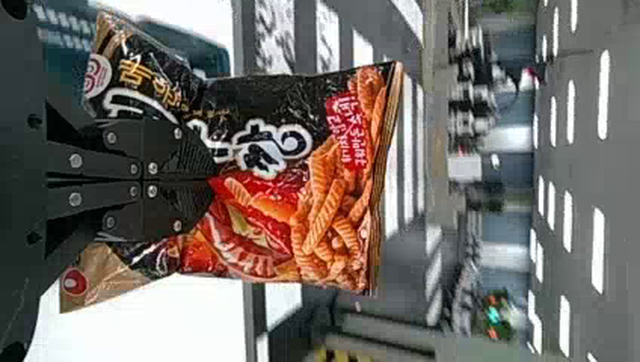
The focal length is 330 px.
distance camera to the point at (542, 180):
35 feet.
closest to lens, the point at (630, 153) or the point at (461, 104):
The point at (630, 153).
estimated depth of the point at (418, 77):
19 feet.
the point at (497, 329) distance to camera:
31 feet.
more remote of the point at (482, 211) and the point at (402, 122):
The point at (482, 211).
